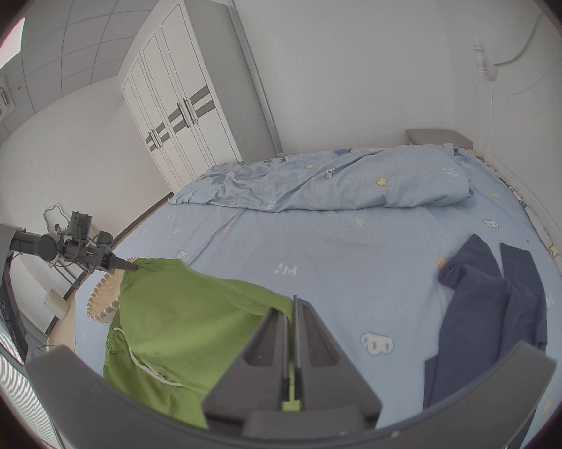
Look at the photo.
- 3D distance between the spot at column 180, row 155 and the spot at column 368, row 300: 197 cm
- est. distance the spot at column 150, row 187 to the spot at column 293, row 149: 259 cm
- the spot at column 368, row 300 vs the spot at column 180, row 155 farther: the spot at column 180, row 155
- more distant of the spot at column 396, row 233 / the spot at column 301, row 133: the spot at column 301, row 133
- depth order the spot at column 150, row 187 vs the spot at column 293, row 149 - farther: the spot at column 150, row 187
